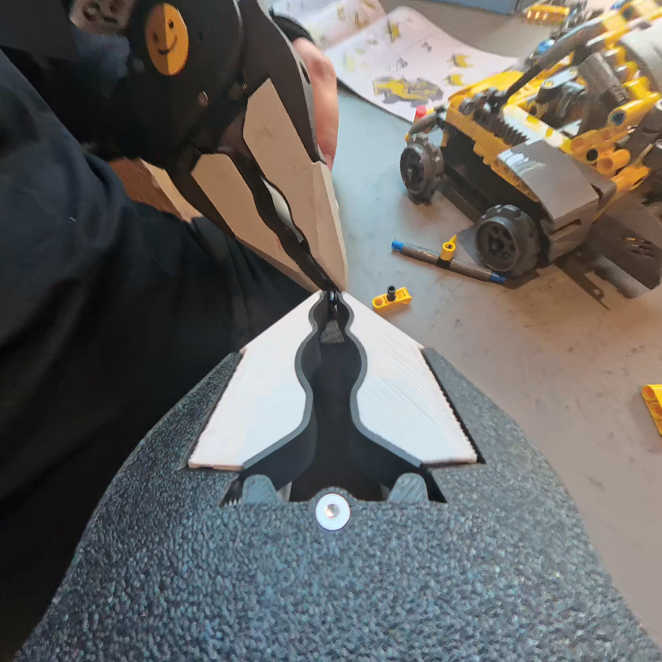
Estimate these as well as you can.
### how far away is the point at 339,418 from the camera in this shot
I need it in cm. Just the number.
15.5

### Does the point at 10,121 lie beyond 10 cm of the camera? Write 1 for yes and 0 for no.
1

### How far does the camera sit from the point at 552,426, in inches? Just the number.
5.4

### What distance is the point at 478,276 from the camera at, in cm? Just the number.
17.5

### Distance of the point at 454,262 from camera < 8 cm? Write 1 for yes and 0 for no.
0

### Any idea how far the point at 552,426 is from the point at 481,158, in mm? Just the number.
161

